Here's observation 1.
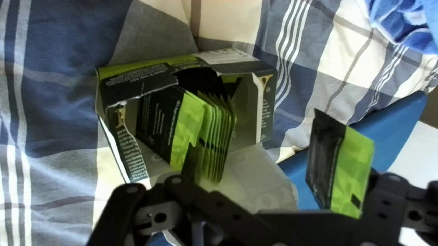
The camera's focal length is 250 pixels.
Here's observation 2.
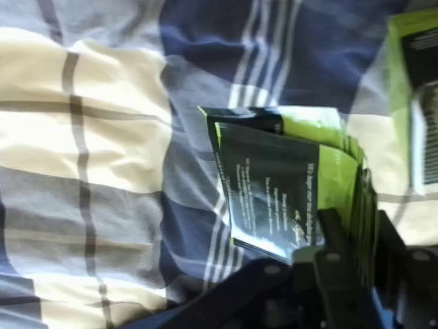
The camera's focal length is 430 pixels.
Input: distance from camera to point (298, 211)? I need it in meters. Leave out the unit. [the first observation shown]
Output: 0.097
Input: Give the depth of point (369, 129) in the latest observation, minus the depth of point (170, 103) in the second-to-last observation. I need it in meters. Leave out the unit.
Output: 0.162
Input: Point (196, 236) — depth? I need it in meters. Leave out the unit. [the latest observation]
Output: 0.437
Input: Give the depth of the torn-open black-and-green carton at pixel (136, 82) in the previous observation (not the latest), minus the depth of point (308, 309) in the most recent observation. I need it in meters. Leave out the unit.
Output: 0.056
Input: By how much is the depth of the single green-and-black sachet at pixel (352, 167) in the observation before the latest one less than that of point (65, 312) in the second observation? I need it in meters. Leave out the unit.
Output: 0.444
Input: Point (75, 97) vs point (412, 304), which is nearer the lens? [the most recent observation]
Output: point (412, 304)
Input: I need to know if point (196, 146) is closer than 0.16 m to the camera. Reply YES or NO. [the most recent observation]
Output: NO
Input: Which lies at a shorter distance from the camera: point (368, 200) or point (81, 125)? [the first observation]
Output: point (368, 200)
